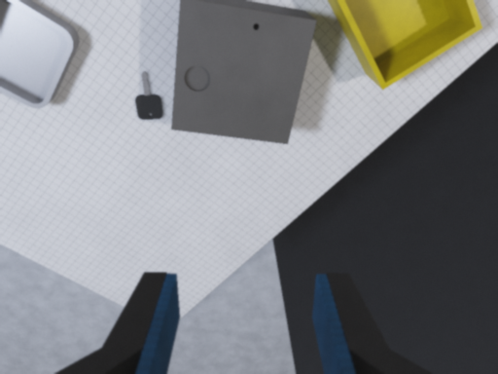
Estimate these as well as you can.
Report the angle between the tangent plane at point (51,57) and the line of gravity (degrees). 90 deg
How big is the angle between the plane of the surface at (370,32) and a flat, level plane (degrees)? 0 deg
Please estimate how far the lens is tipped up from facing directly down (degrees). 32 deg
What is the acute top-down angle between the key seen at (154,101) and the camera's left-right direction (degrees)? 89 deg
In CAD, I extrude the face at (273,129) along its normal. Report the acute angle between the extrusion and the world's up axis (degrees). 0 deg
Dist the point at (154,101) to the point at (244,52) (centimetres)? 13 centimeters
